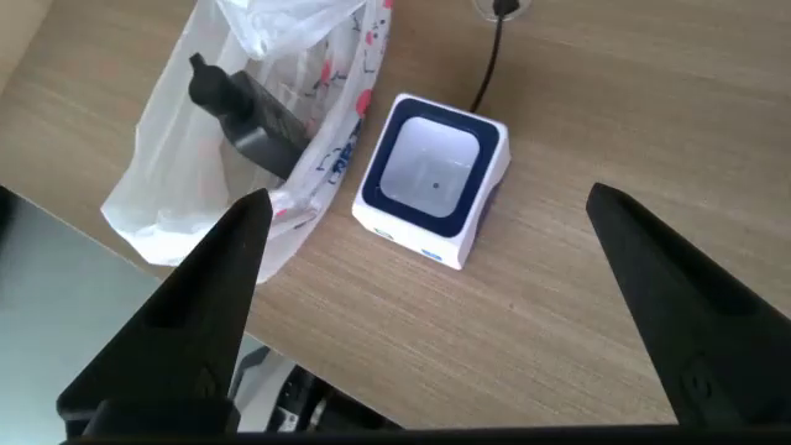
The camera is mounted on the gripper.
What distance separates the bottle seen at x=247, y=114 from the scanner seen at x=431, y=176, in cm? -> About 15.0 cm.
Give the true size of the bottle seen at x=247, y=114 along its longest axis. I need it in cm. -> About 10.6 cm.
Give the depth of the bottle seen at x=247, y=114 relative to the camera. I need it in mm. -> About 311 mm.
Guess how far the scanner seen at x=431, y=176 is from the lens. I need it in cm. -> About 31.4 cm.
